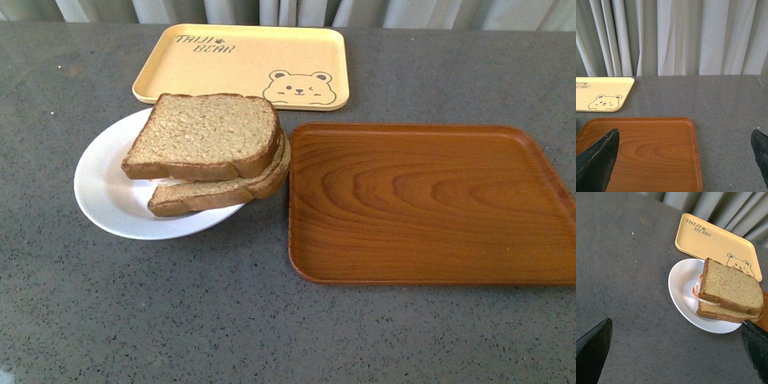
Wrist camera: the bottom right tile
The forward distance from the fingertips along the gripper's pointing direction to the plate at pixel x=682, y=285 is 0.260 m.
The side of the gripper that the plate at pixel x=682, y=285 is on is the right.
